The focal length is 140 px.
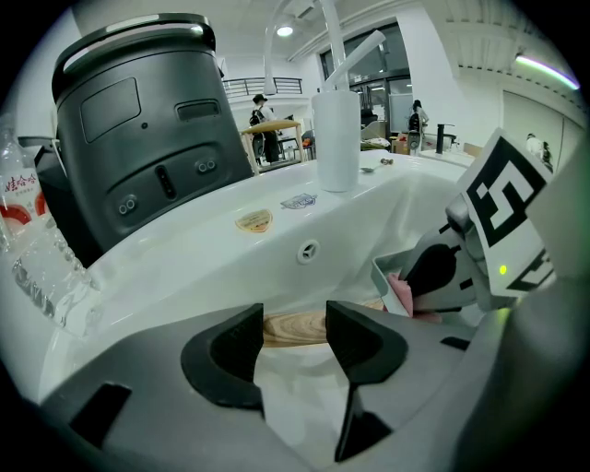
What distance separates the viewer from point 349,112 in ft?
0.371

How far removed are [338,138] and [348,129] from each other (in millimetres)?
15

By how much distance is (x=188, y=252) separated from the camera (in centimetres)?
11.2

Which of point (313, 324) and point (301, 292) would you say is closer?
point (313, 324)

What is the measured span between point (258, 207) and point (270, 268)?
7.5 centimetres

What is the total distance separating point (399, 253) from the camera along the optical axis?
0.605ft

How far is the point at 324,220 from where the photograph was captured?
13.8cm

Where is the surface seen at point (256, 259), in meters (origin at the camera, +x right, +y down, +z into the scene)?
(-0.034, 0.020, 0.112)

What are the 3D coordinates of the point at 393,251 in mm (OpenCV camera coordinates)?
(196, 33, 251)

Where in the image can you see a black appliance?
(148,121)

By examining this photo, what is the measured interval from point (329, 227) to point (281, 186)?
0.091 meters

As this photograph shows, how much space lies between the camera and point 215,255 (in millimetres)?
106

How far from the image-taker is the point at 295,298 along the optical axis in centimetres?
15.3

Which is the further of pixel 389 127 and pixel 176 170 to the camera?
pixel 389 127

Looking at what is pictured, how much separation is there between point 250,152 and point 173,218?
2.692 feet

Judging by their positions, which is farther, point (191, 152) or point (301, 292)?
point (191, 152)

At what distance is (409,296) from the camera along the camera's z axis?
12.3 cm

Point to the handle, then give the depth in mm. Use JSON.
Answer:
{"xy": [295, 327], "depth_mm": 100}

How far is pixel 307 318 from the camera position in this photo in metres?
0.106
